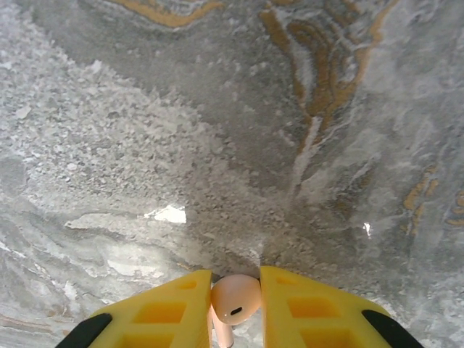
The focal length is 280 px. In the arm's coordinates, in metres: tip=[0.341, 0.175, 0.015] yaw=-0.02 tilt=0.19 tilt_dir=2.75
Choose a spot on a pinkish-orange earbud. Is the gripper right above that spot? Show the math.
Pinkish-orange earbud: at (237, 296)
Where the gripper would land: (236, 281)
Error right in the image ≈ 0.001 m
Error up in the image ≈ -0.001 m
Image right, in the arm's axes = (cos(yaw), sin(yaw)) = (cos(-0.02), sin(-0.02)) = (1.000, -0.020)
Image up, in the arm's axes = (-sin(yaw), cos(yaw)) = (0.020, 1.000)
Move = error right × image right + error up × image up = 0.001 × (1.000, -0.020) + (-0.001) × (0.020, 1.000) = (0.001, -0.001) m
New position = tip + move = (0.341, 0.175) + (0.001, -0.001) = (0.342, 0.174) m
Distance to move = √(0.001² + (-0.001)²) = 0.001 m
Lined up (within 0.02 m)? 0.001 < 0.02, so yes
